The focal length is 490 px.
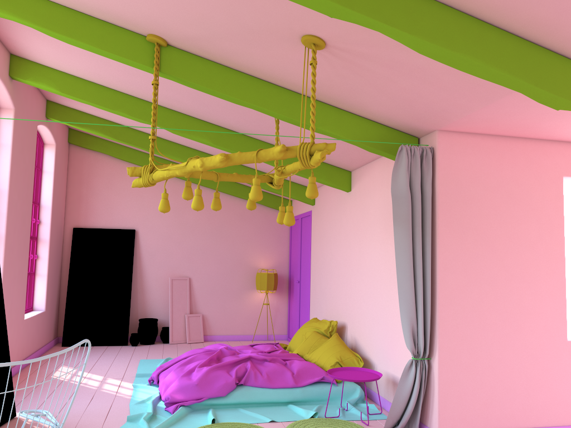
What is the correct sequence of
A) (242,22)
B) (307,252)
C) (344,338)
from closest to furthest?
(242,22) → (344,338) → (307,252)

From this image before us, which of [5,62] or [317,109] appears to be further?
[5,62]

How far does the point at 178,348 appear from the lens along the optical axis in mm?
9148

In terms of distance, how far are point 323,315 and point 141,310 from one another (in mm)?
3880

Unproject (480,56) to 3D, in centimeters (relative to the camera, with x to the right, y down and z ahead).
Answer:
(116, -98, 295)

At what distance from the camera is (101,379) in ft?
21.9

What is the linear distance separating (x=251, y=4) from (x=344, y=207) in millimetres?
4120

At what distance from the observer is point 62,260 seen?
9.50 meters

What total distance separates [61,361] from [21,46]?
15.4 ft

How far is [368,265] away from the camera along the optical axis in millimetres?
6265

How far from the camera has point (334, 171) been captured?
6956 mm

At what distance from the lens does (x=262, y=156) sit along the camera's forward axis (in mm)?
3706

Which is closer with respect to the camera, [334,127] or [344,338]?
[334,127]

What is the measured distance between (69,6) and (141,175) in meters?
1.62

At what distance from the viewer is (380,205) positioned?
19.6 ft

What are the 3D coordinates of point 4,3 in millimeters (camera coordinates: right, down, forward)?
(-2428, -1874, 4276)

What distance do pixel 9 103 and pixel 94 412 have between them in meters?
3.98

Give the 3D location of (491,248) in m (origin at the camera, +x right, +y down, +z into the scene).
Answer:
(1.99, 0.28, 4.77)

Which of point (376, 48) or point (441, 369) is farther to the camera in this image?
point (441, 369)

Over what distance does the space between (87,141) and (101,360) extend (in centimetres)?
428

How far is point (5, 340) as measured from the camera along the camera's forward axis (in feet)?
16.5

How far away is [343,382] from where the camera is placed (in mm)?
5593

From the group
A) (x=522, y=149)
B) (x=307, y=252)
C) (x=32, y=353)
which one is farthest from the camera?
(x=307, y=252)
